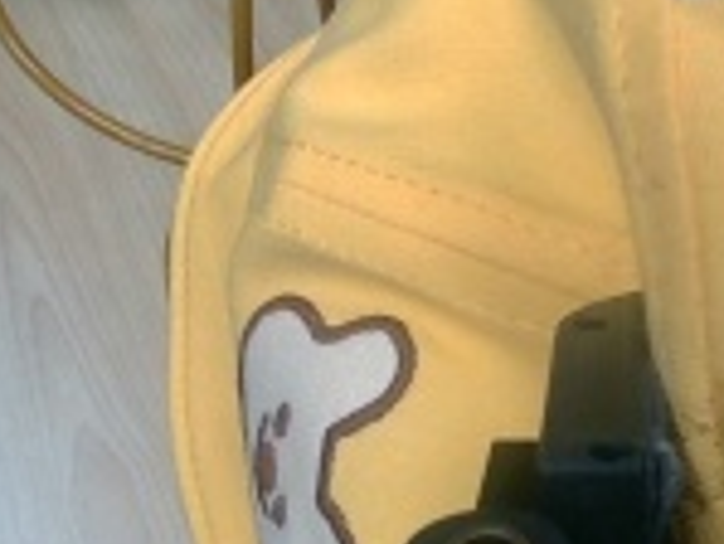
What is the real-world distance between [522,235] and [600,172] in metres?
0.013

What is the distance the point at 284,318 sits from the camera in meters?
0.147

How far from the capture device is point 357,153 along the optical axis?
13.7 cm

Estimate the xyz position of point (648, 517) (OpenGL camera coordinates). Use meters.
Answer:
(0.021, -0.018, -0.074)

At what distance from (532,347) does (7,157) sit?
40.2cm

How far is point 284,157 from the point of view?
0.484ft

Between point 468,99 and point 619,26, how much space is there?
0.042 m

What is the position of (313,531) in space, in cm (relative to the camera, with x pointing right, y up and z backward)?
(-0.6, -3.3, -13.6)

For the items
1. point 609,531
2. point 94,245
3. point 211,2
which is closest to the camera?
point 609,531

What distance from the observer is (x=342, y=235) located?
13.7 centimetres

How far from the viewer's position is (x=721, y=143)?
0.082 meters

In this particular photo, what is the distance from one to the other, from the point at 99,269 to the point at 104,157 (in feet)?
0.175

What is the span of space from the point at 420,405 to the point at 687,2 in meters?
0.060

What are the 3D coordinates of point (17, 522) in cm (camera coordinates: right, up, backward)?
(-12.1, -9.2, -41.6)

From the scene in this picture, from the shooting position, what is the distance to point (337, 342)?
0.450 feet

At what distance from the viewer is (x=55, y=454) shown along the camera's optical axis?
427 mm

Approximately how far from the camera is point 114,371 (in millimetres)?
441

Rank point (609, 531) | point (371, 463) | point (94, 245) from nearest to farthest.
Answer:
point (609, 531)
point (371, 463)
point (94, 245)

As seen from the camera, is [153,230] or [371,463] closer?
[371,463]

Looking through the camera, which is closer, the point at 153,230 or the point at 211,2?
the point at 153,230

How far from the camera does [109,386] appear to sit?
438 millimetres

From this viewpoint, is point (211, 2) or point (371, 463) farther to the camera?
point (211, 2)

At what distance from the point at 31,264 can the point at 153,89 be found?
9.4 centimetres
